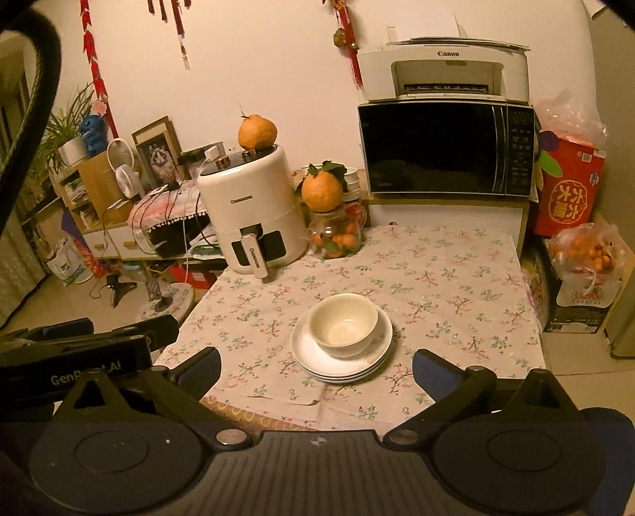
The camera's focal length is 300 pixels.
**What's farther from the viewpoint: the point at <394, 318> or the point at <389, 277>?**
the point at <389, 277>

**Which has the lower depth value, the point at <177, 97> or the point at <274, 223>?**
the point at <274, 223>

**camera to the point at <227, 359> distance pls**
0.552 metres

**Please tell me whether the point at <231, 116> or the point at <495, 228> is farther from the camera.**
the point at <231, 116>

